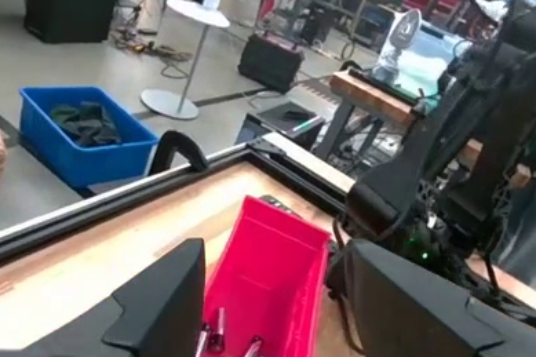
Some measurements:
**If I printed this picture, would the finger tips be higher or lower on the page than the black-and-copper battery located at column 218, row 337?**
higher

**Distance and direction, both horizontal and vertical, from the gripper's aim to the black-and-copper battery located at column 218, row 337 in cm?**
3.4 cm left, 23.4 cm down

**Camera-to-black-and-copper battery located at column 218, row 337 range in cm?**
43.6 cm

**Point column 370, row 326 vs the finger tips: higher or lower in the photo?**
lower

